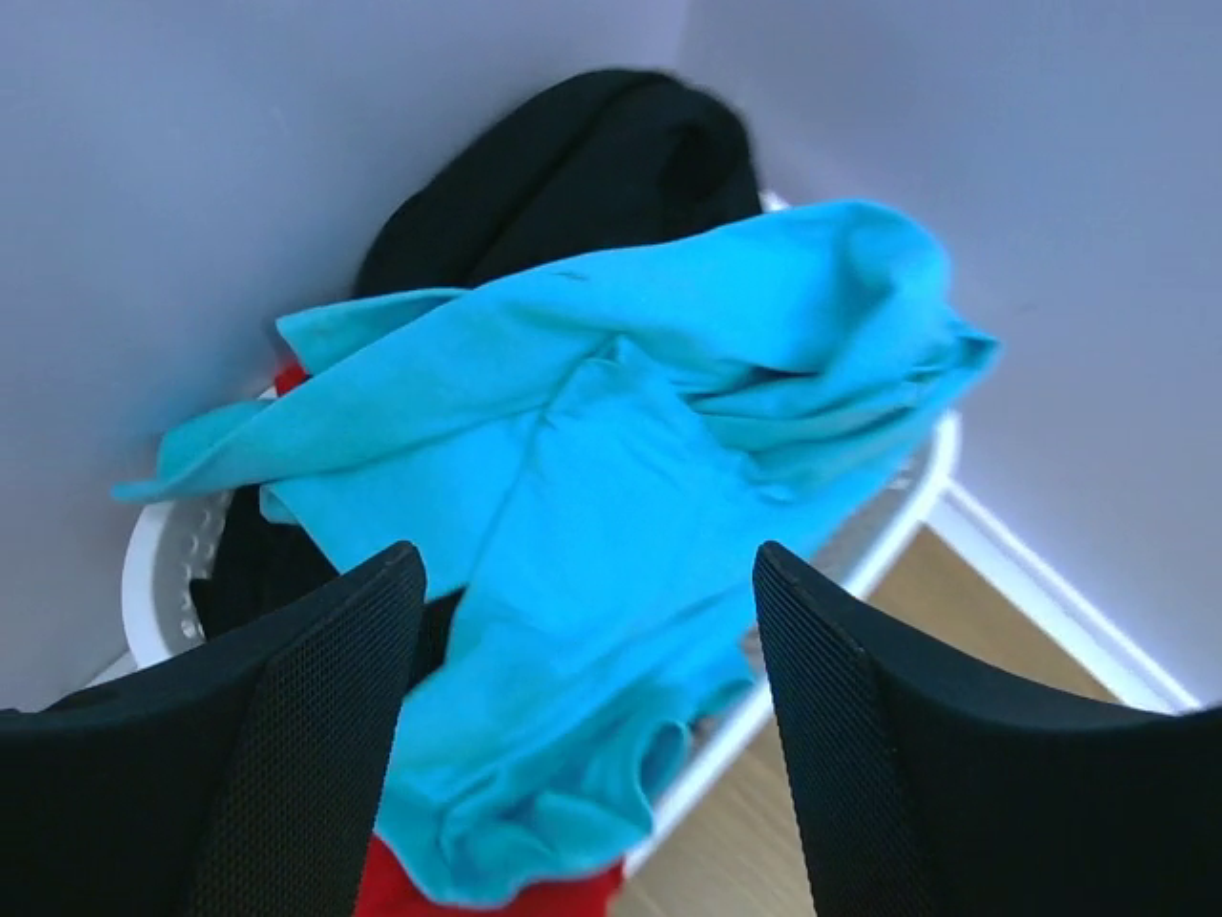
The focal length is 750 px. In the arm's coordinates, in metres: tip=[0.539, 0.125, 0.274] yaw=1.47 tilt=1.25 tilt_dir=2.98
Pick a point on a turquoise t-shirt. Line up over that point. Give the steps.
Turquoise t-shirt: pixel (611, 440)
Going straight down, the gripper lands at: (532, 647)
Gap right in the image ~ 0.026 m
Gap up in the image ~ 0.077 m
Image right, in the arm's axes = (cos(yaw), sin(yaw)) = (cos(1.47), sin(1.47)) = (0.101, 0.995)
Image up, in the arm's axes = (-sin(yaw), cos(yaw)) = (-0.995, 0.101)
Move = gap right * image right + gap up * image up = 0.026 * (0.101, 0.995) + 0.077 * (-0.995, 0.101) = (-0.074, 0.034) m
Target = tip + move = (0.539, 0.125) + (-0.074, 0.034) = (0.465, 0.159) m
Distance to move = sqrt((-0.074)**2 + 0.034**2) = 0.081 m
Lined up to begin with (within 0.02 m)? 0.081 >= 0.02, so no
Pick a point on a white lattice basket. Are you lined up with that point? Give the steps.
White lattice basket: pixel (149, 574)
Going straight down, the gripper lands at: (532, 647)
Gap right in the image ~ -0.145 m
Gap up in the image ~ 0.028 m
Image right, in the arm's axes = (cos(yaw), sin(yaw)) = (cos(1.47), sin(1.47)) = (0.101, 0.995)
Image up, in the arm's axes = (-sin(yaw), cos(yaw)) = (-0.995, 0.101)
Move = gap right * image right + gap up * image up = -0.145 * (0.101, 0.995) + 0.028 * (-0.995, 0.101) = (-0.043, -0.141) m
Target = tip + move = (0.539, 0.125) + (-0.043, -0.141) = (0.496, -0.016) m
Distance to move = sqrt((-0.043)**2 + (-0.141)**2) = 0.147 m
Lined up (within 0.02 m)? 0.147 >= 0.02, so no
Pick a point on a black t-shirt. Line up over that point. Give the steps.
Black t-shirt: pixel (573, 163)
Going straight down, the gripper lands at: (532, 647)
Gap right in the image ~ 0.005 m
Gap up in the image ~ 0.163 m
Image right, in the arm's axes = (cos(yaw), sin(yaw)) = (cos(1.47), sin(1.47)) = (0.101, 0.995)
Image up, in the arm's axes = (-sin(yaw), cos(yaw)) = (-0.995, 0.101)
Move = gap right * image right + gap up * image up = 0.005 * (0.101, 0.995) + 0.163 * (-0.995, 0.101) = (-0.162, 0.021) m
Target = tip + move = (0.539, 0.125) + (-0.162, 0.021) = (0.377, 0.146) m
Distance to move = sqrt((-0.162)**2 + 0.021**2) = 0.163 m
Lined up to begin with (within 0.02 m)? 0.163 >= 0.02, so no
